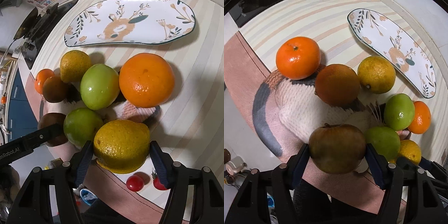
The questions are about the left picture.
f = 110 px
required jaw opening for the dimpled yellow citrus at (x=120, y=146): 0.05 m.
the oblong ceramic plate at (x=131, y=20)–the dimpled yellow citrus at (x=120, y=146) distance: 0.21 m.
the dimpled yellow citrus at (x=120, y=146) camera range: 0.09 m.
